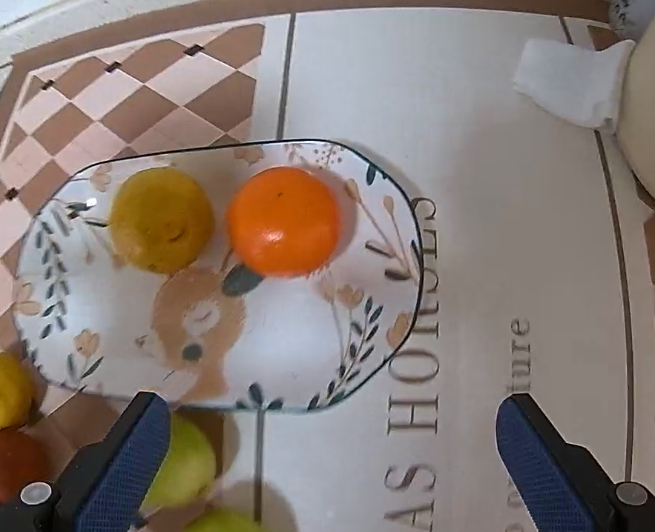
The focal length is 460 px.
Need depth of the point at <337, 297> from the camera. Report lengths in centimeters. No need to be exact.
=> 26 cm
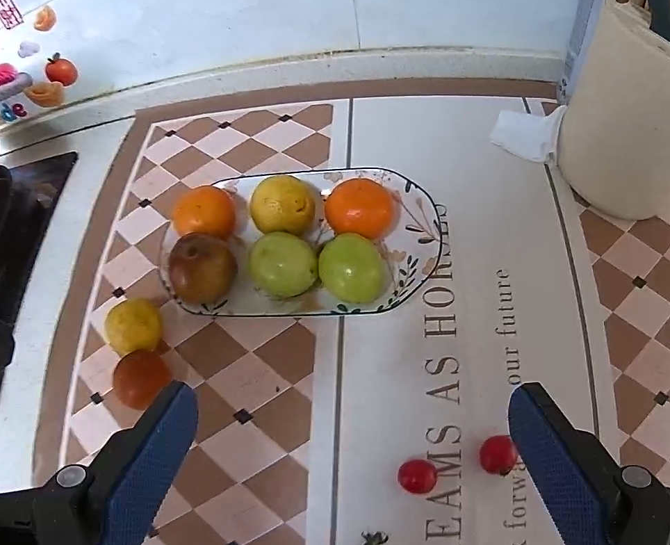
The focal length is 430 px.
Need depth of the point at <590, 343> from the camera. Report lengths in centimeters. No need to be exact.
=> 34 cm
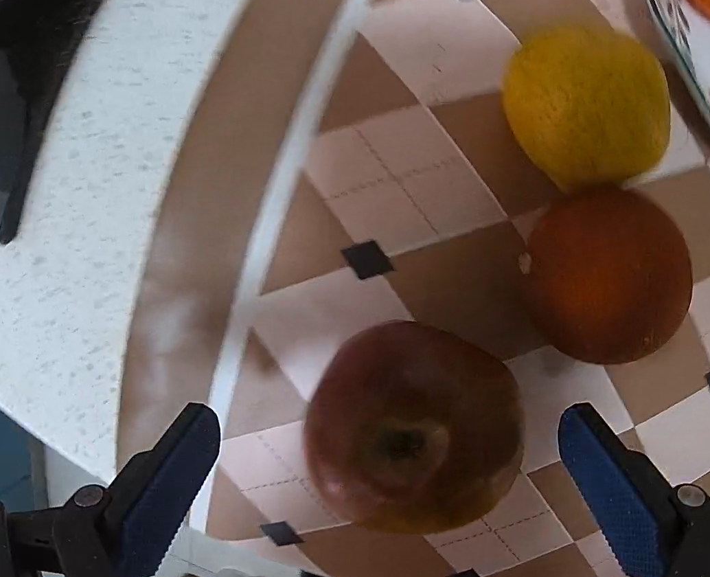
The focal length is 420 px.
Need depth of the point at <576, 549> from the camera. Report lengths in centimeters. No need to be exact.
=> 14 cm
